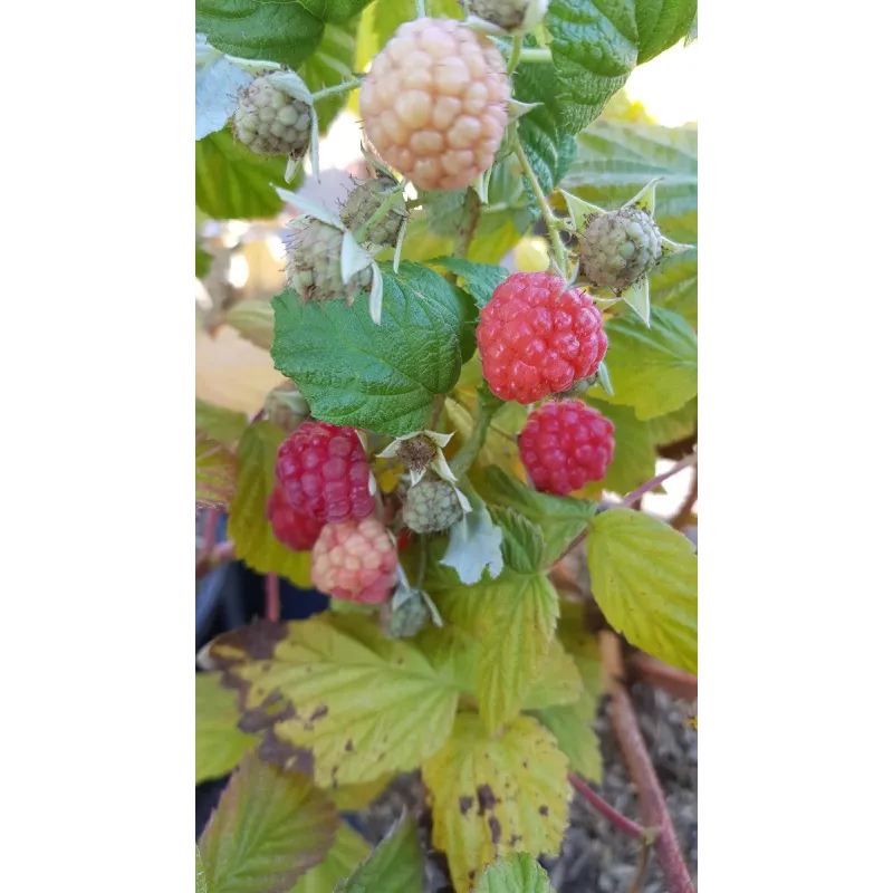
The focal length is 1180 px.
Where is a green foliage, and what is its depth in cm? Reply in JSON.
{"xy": [374, 352], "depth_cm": 18.6}
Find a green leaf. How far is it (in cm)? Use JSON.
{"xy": [337, 697], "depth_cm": 24.8}
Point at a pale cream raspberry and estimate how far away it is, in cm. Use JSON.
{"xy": [435, 102], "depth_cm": 15.0}
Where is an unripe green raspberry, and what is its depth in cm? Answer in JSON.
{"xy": [322, 266], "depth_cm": 15.7}
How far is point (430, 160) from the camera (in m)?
0.152
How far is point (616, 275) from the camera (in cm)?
16.6
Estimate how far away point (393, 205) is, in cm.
16.6
